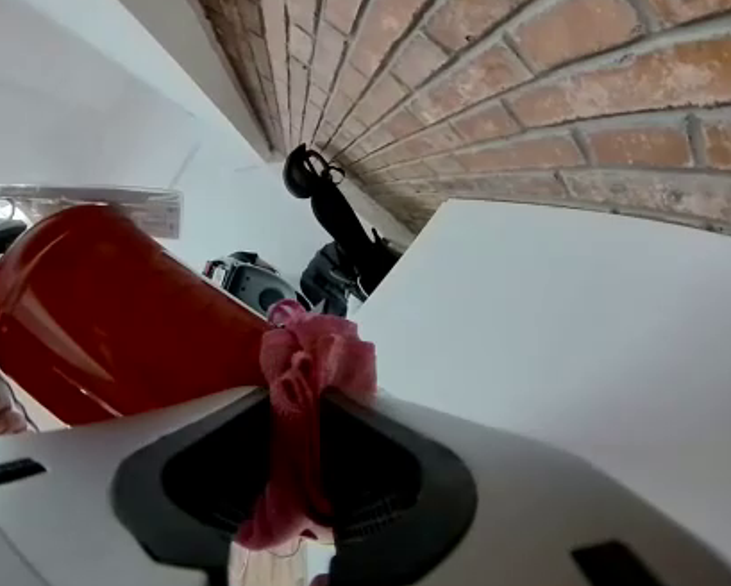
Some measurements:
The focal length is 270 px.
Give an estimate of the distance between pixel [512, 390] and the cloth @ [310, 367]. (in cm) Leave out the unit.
27.1
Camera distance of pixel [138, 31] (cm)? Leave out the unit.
22.7
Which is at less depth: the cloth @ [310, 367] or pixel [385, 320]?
cloth @ [310, 367]
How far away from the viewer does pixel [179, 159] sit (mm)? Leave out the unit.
1912
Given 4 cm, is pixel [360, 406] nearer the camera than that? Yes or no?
no
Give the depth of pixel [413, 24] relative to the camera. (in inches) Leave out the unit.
8.4
